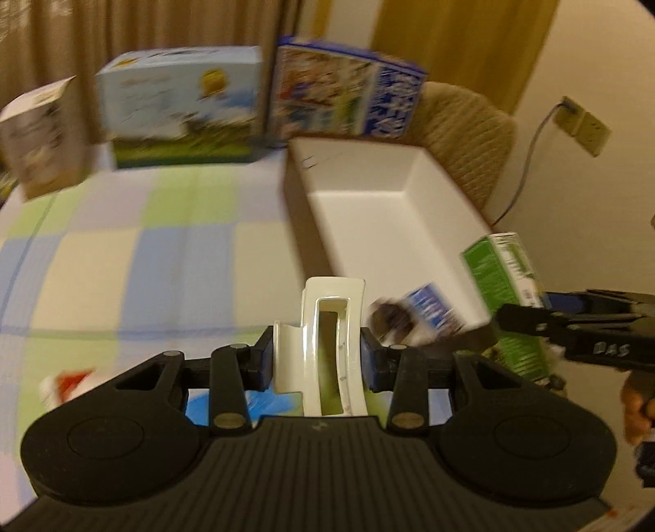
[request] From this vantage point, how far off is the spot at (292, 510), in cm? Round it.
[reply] 4 centimeters
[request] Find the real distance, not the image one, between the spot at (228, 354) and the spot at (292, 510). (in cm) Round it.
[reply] 7 centimeters
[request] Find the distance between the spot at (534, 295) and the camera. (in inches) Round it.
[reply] 8 inches
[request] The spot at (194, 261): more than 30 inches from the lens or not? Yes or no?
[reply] no
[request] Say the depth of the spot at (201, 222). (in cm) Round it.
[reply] 43 centimeters
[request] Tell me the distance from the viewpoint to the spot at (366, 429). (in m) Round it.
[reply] 0.06 meters
